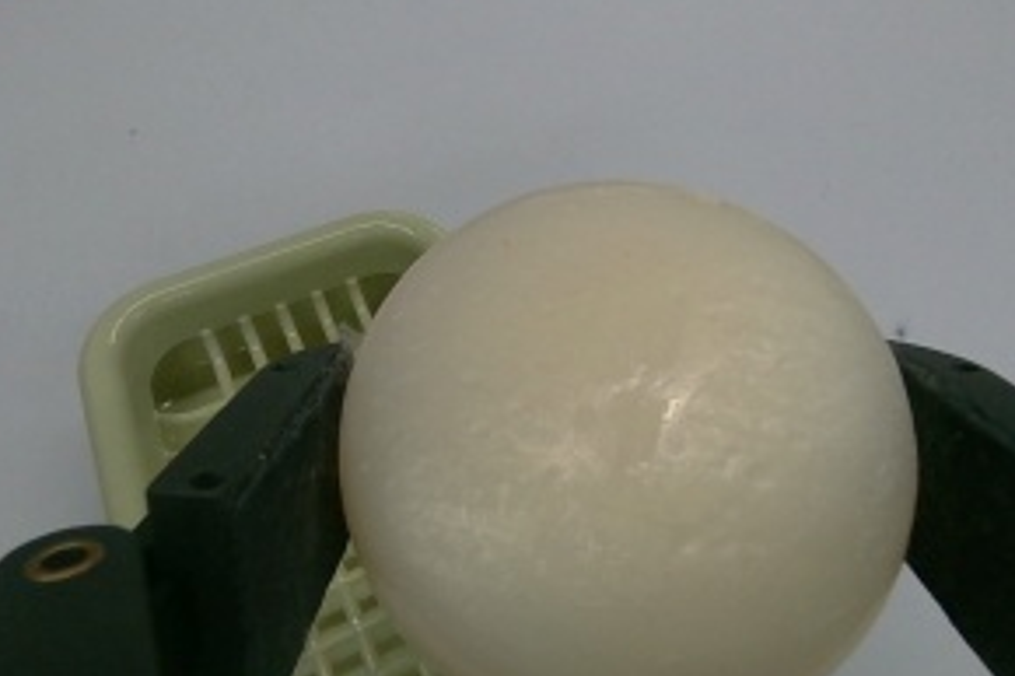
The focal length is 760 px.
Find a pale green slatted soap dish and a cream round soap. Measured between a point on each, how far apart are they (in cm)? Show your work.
Pale green slatted soap dish: at (204, 323), depth ≈ 17.3 cm
Cream round soap: at (628, 425), depth ≈ 7.2 cm
Gap across the image ≈ 8.5 cm
Depth gap = 17.3 - 7.2 = 10.1 cm
Distance = √(gap across the image² + depth gap²) = √(8.5² + 10.1²) = 13.2 cm
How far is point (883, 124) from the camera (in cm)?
25.4
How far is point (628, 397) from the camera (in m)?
0.073
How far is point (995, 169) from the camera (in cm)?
24.6
